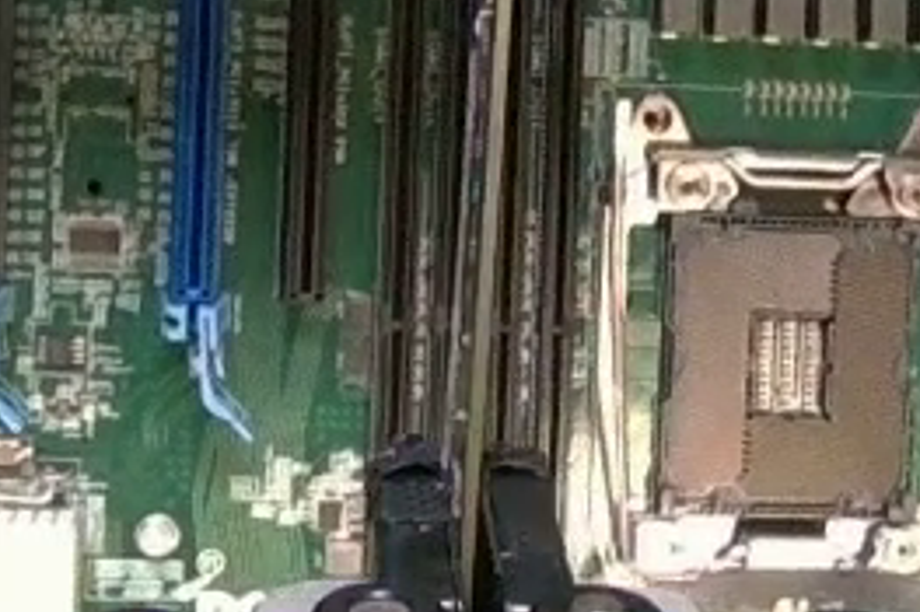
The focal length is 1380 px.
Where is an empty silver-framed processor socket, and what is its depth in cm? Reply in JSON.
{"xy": [785, 344], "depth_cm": 26.7}
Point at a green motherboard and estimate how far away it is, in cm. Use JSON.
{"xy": [71, 134], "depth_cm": 26.1}
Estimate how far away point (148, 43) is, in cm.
26.2
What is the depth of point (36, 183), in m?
0.260
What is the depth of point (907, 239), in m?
0.268
